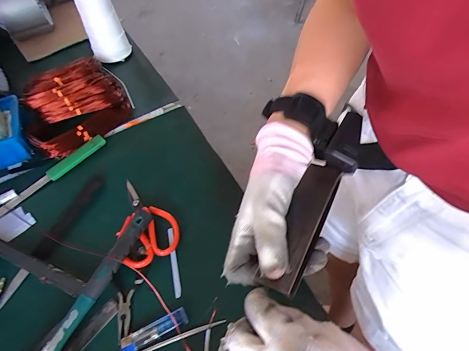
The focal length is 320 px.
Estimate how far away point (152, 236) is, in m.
0.499
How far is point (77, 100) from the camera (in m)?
0.636
